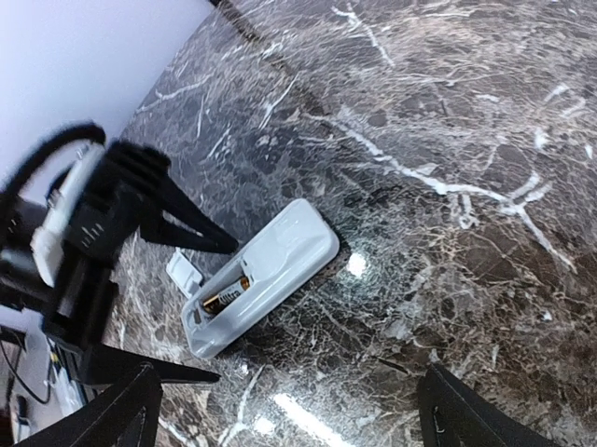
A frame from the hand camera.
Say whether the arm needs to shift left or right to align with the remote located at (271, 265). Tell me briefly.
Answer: Pretty sure it's left.
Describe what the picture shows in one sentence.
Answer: A white plastic device with an open compartment holding a battery lies on a dark, veined, glossy surface, with a small white piece beside it and black gripper parts at the photo's edges.
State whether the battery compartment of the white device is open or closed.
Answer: The battery compartment is open.
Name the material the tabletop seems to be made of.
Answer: The tabletop seems to be made of polished marble or a similar stone.
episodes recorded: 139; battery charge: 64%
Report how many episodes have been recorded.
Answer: 139 episodes have been recorded.
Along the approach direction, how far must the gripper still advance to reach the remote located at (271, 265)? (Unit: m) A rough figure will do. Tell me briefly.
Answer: About 0.10m, forward only.
